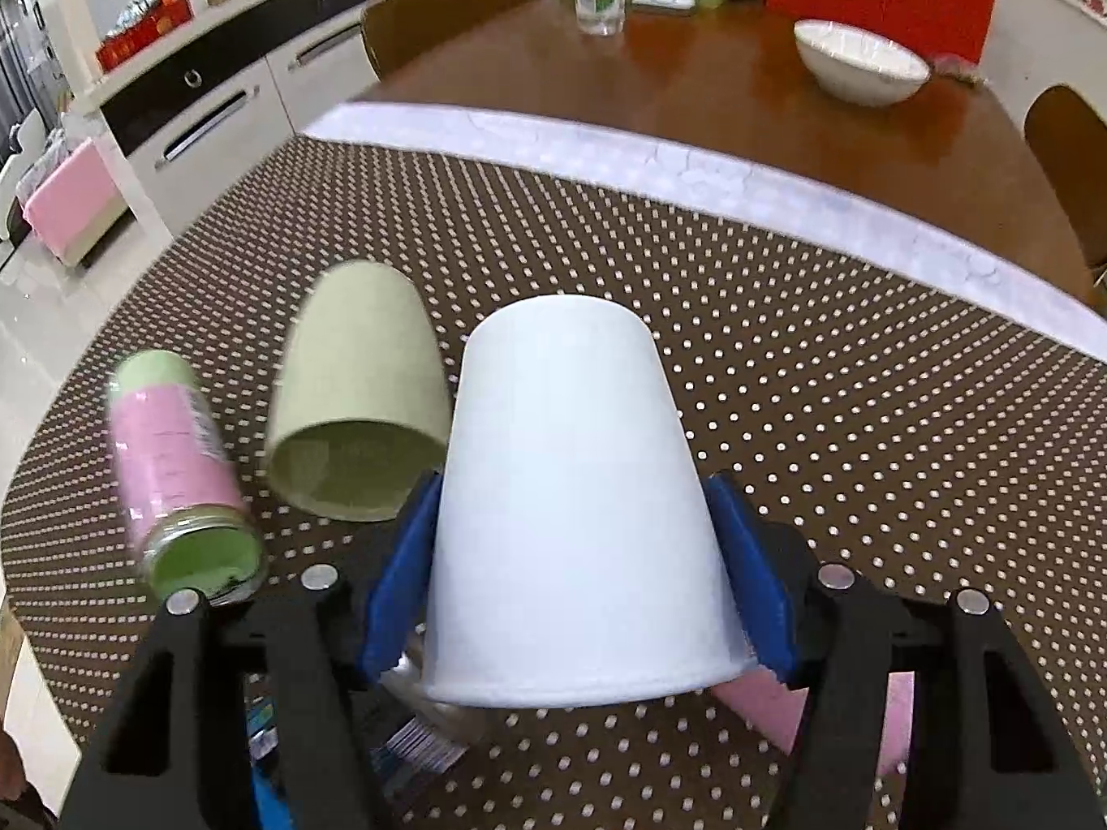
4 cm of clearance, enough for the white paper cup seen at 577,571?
No
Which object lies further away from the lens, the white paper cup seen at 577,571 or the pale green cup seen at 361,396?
The pale green cup is more distant.
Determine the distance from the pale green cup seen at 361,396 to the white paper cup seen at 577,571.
Looks like 11.4 cm.
